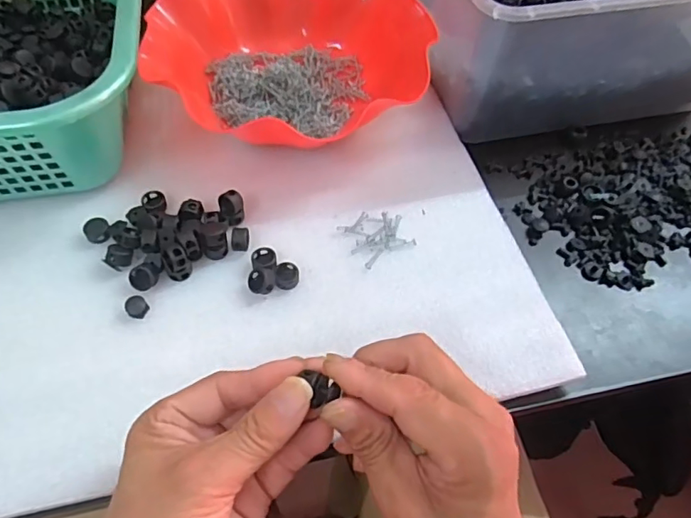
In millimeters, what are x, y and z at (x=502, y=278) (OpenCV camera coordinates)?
(107, 12, 368)

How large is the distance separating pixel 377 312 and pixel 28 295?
232mm

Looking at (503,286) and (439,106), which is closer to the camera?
(503,286)

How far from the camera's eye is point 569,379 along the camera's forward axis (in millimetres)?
333

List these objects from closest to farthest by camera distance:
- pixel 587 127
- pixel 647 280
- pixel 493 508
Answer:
pixel 493 508 < pixel 647 280 < pixel 587 127

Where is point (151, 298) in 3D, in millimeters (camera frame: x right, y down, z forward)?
(-129, 25, 347)

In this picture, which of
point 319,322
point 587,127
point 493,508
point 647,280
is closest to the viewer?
point 493,508

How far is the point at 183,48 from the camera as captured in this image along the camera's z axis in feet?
1.429

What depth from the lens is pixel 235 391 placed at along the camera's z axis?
25.6 cm

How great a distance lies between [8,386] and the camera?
0.315 m

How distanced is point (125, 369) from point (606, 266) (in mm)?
341

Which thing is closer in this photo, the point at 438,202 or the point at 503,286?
the point at 503,286

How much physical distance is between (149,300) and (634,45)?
39.2 cm

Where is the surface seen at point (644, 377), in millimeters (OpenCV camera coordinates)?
(194, 76, 355)

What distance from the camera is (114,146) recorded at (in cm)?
38.7

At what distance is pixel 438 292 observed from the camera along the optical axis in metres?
0.361

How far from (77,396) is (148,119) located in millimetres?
234

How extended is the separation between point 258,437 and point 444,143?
0.299 meters

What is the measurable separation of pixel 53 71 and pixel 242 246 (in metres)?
0.211

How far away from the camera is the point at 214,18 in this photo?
18.05 inches

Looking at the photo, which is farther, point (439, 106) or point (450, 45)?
point (439, 106)

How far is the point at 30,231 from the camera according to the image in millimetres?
369

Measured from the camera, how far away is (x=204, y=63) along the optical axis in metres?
0.452
